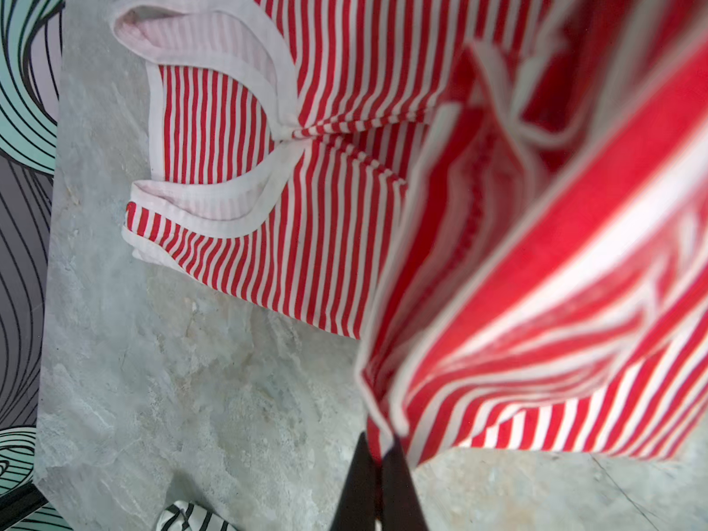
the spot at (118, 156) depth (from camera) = 300 mm
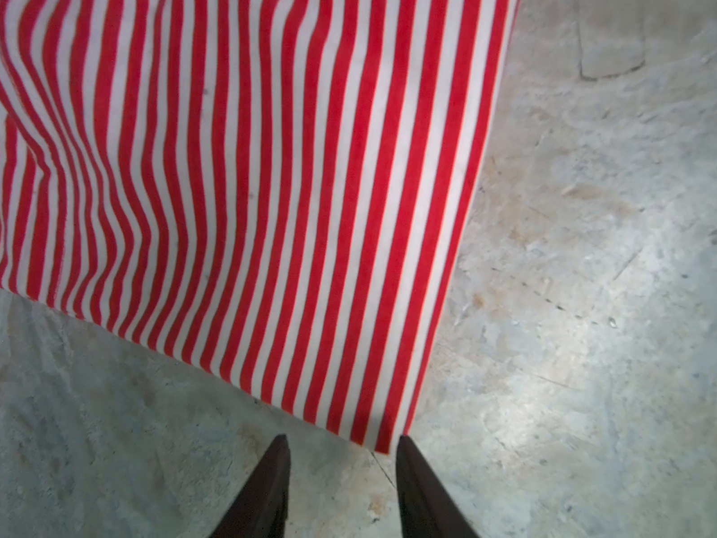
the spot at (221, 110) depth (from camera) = 118 mm
